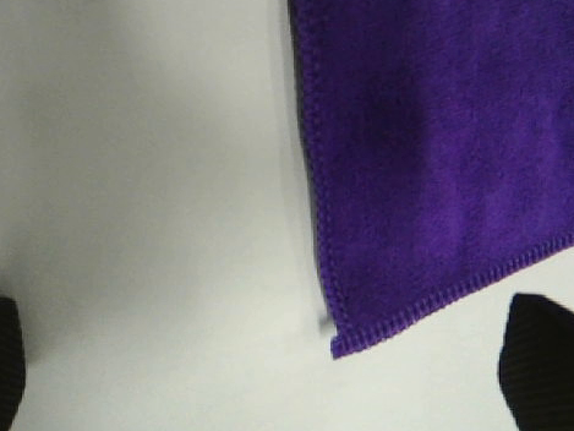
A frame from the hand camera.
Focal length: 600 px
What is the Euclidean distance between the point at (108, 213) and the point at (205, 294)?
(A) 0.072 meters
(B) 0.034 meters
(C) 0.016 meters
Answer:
B
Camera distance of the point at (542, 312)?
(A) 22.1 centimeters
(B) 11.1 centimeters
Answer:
B
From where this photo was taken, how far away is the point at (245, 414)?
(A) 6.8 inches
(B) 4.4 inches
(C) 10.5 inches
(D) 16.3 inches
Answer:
A
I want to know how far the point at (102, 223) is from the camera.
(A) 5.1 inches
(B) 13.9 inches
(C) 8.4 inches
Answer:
A
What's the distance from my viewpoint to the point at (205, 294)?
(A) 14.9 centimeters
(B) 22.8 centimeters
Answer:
A
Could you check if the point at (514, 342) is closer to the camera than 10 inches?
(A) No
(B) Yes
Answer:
B
